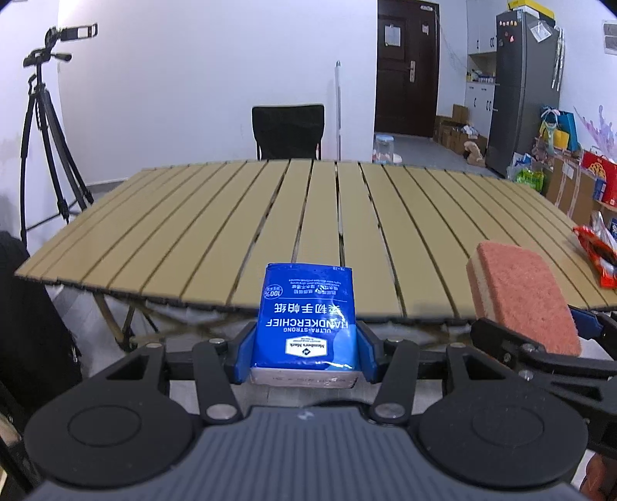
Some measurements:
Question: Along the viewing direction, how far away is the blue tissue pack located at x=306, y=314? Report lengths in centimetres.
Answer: 14.3 cm

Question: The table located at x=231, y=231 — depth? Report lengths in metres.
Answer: 0.415 m

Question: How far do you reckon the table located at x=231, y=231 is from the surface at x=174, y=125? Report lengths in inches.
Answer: 72.1 in

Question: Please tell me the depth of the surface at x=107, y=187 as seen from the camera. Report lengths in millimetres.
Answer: 2057 mm

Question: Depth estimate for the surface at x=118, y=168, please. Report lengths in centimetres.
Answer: 195.0 cm

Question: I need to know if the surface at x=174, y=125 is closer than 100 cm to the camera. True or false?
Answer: false

